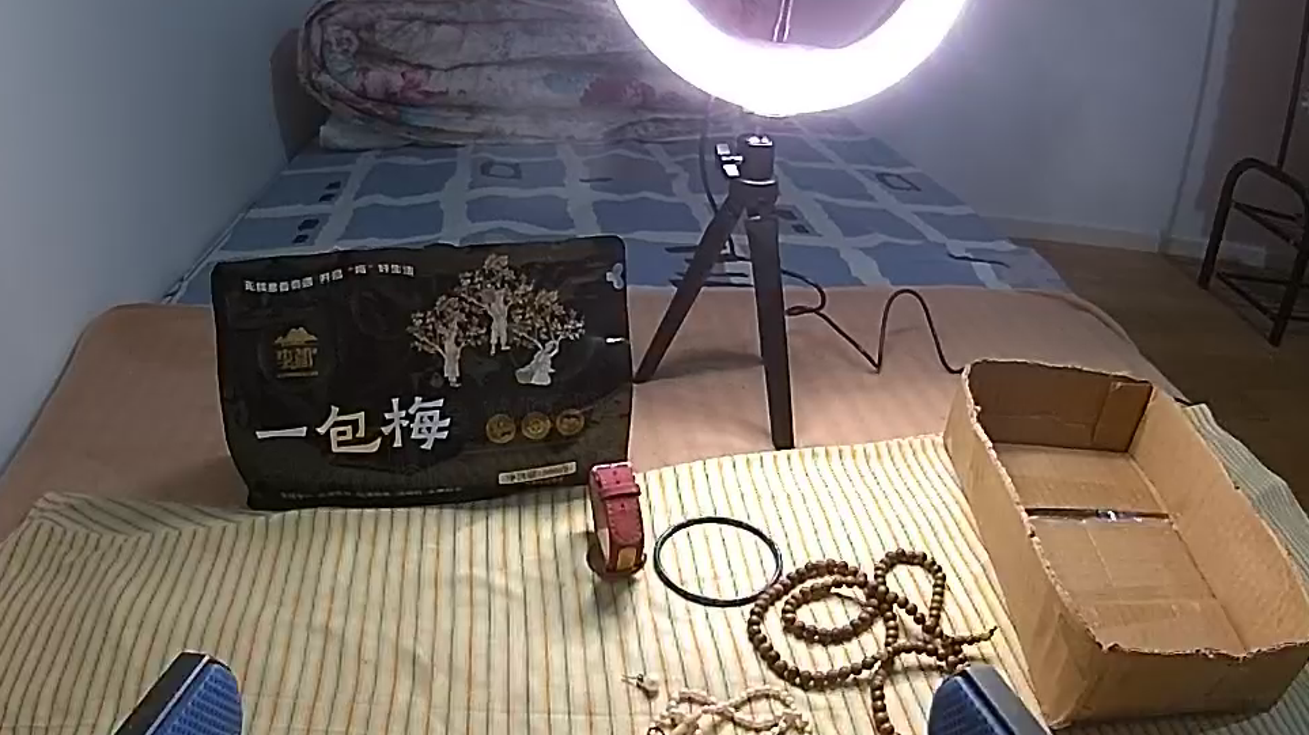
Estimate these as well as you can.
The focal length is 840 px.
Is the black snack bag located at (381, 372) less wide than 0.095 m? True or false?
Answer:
False
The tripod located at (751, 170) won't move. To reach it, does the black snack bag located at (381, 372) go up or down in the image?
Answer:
Up
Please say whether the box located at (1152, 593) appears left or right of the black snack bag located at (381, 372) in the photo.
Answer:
Right
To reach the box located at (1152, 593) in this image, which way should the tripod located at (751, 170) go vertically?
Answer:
Down
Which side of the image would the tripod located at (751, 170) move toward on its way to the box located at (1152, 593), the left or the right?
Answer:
Right
